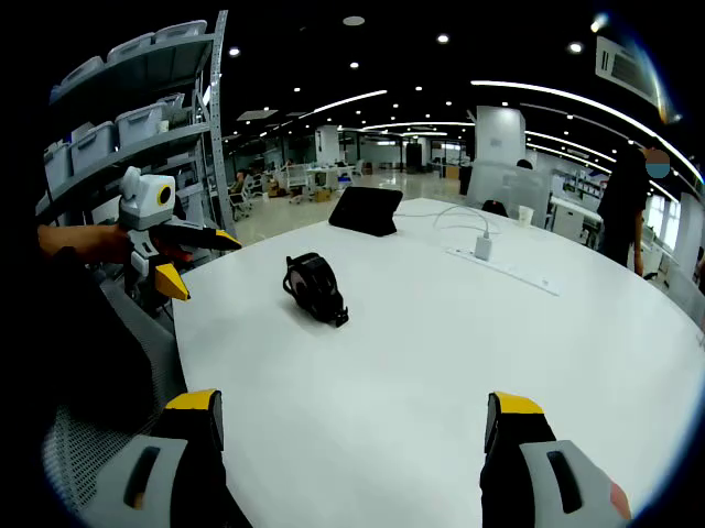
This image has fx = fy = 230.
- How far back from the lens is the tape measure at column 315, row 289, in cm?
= 31
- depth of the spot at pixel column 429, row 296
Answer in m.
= 0.38
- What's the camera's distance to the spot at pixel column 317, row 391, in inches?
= 9
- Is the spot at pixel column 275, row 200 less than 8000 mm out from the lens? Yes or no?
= Yes.
